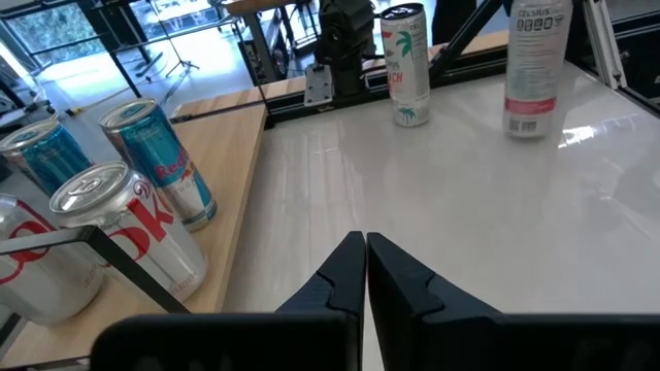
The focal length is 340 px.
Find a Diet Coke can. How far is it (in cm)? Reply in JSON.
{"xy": [108, 199], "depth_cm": 22.4}
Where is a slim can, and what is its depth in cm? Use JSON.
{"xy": [39, 147], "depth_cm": 30.0}
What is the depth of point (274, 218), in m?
0.42
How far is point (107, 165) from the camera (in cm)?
25.2
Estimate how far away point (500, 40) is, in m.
0.61
